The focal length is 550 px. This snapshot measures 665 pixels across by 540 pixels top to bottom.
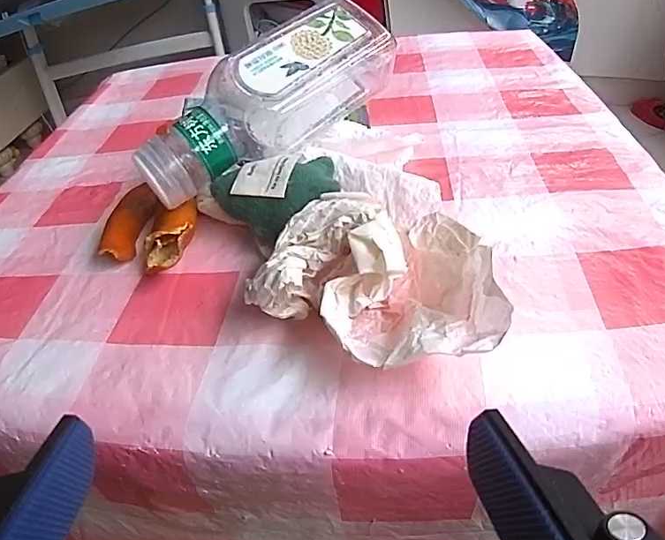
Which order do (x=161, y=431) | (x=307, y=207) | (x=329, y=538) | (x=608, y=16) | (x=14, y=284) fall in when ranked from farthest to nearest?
(x=608, y=16) > (x=14, y=284) > (x=307, y=207) > (x=329, y=538) > (x=161, y=431)

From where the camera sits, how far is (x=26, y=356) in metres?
0.23

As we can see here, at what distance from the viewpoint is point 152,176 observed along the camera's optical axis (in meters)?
0.27

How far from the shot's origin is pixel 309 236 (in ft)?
0.79

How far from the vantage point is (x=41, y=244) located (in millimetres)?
318

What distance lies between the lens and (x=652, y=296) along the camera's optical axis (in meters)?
0.22

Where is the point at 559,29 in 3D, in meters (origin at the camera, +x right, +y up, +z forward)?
(0.562, 0.580, 1.147)

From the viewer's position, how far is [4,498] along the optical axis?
7.6 centimetres

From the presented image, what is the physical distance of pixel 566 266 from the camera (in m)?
0.24

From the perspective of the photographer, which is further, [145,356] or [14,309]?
[14,309]

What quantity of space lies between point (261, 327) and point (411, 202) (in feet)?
0.34

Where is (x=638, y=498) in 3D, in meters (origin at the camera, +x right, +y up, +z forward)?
(0.139, -0.100, 0.199)

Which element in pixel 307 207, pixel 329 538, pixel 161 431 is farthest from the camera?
pixel 307 207

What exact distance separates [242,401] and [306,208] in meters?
0.10

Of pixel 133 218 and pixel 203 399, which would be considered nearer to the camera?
pixel 203 399

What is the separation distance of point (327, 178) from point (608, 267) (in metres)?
0.15

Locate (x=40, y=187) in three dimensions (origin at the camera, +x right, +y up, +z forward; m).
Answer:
(-0.232, 0.067, 0.386)

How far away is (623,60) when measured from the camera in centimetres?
124.0

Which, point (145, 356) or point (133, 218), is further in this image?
point (133, 218)

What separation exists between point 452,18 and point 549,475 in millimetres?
1325

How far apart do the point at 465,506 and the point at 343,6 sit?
0.27m

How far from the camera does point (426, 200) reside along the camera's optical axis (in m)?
0.28

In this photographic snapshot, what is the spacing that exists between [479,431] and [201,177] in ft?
0.70
